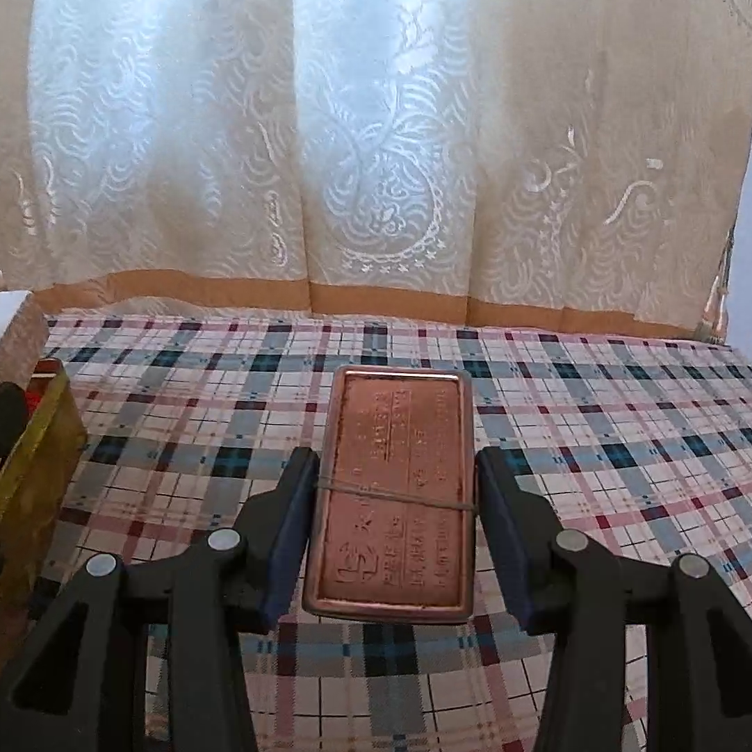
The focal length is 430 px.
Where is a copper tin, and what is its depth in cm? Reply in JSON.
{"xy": [383, 560], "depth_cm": 9.4}
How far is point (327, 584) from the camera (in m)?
0.089
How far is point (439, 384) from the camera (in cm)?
12.8
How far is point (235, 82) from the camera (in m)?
0.269
